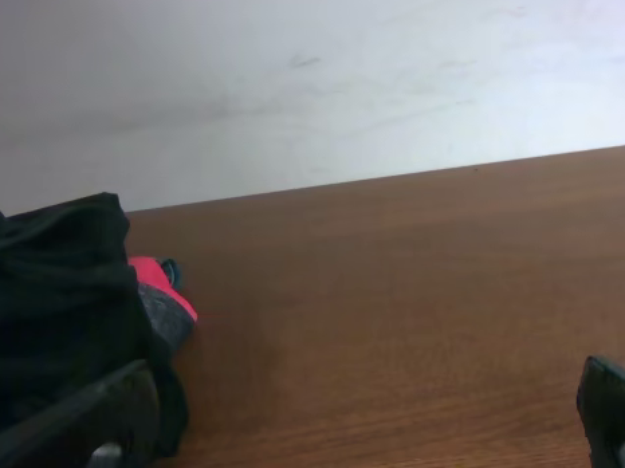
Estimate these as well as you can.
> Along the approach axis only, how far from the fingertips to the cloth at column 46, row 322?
approx. 11.4 centimetres
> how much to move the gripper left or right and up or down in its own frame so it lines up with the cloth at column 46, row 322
left: 17.4 centimetres, down: 7.6 centimetres
